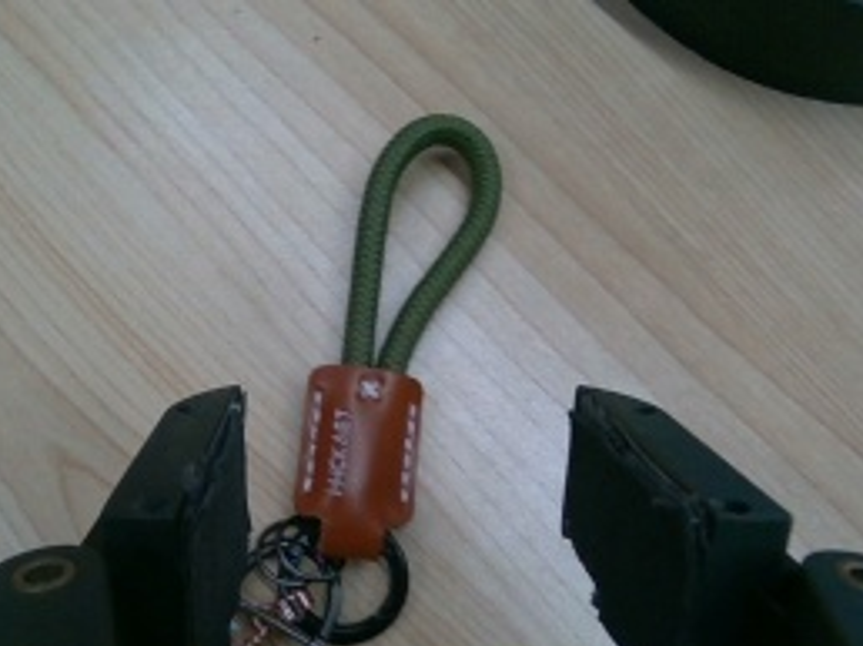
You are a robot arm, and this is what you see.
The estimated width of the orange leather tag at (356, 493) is 23 millimetres.
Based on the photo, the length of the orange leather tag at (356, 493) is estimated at 39 millimetres.
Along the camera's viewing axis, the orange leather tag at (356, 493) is 149 millimetres out.
